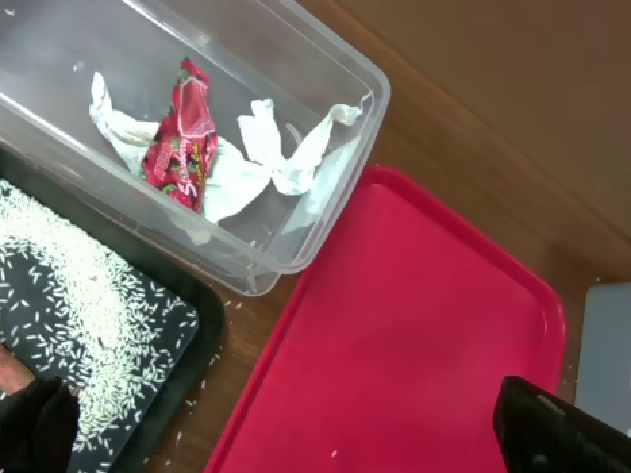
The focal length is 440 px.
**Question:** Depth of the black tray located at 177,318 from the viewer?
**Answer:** The black tray located at 177,318 sits 13.2 inches from the camera.

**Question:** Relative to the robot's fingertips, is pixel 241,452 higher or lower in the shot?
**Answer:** Pixel 241,452 is lower in the shot.

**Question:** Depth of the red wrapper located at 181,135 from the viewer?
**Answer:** The red wrapper located at 181,135 sits 13.6 inches from the camera.

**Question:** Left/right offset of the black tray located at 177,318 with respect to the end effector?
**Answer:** To line the gripper up with the black tray located at 177,318, it needs to move 3.2 inches left.

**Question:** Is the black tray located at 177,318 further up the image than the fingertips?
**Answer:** Yes.

